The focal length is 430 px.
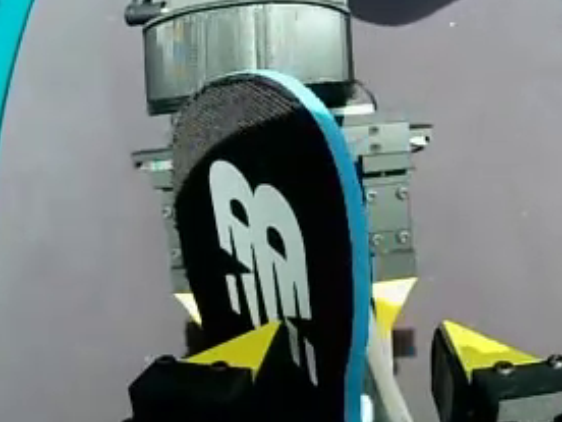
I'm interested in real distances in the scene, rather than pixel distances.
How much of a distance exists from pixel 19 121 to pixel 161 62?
0.945ft

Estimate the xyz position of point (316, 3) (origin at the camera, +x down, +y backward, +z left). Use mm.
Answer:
(-56, -107, -8)

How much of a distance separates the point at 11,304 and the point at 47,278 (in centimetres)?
4.5

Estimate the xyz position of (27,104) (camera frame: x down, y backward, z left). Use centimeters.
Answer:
(-8.3, -32.4, 22.7)

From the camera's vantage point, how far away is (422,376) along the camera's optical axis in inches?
9.08

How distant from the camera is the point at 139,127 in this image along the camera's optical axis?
0.301m

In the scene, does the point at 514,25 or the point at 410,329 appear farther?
the point at 514,25

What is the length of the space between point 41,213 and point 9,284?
0.063 meters

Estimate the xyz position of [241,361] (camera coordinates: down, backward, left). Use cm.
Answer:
(3.6, -9.8, 1.0)

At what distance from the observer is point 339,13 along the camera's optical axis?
11.1 cm

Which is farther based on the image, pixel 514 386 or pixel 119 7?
pixel 119 7

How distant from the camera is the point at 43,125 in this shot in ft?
1.033

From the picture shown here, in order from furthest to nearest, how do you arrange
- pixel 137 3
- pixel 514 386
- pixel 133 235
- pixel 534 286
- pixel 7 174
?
pixel 7 174
pixel 133 235
pixel 534 286
pixel 137 3
pixel 514 386

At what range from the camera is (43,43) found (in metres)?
0.342

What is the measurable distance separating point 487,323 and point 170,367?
0.206 m

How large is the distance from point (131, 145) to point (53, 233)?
8.8 centimetres

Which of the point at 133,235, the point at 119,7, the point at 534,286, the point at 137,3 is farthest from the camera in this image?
the point at 119,7

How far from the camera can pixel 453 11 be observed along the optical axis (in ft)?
0.968

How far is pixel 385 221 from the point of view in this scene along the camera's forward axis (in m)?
0.186

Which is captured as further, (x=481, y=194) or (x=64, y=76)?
(x=64, y=76)

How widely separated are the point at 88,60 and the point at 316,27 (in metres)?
0.291

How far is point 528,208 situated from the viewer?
246mm

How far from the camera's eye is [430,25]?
0.294m
